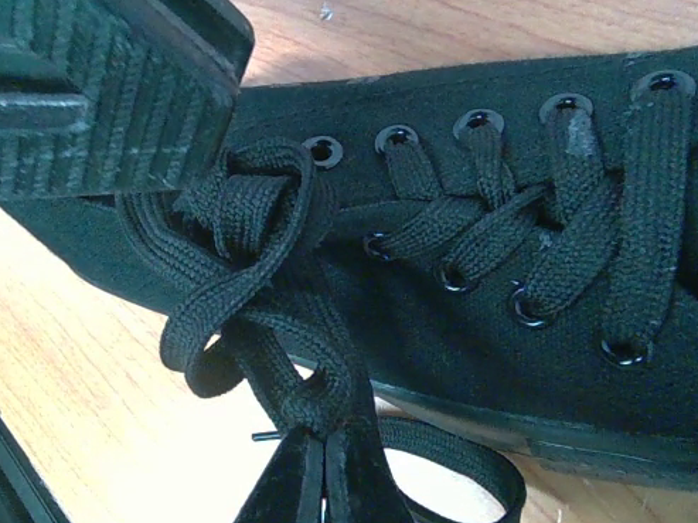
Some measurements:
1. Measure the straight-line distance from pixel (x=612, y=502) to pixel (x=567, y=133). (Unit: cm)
8.5
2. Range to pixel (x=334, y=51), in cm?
18.8
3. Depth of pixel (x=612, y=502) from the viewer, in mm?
130
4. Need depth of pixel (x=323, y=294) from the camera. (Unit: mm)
102
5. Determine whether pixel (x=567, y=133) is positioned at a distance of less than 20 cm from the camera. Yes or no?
yes
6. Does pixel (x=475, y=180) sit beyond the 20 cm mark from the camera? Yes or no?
no
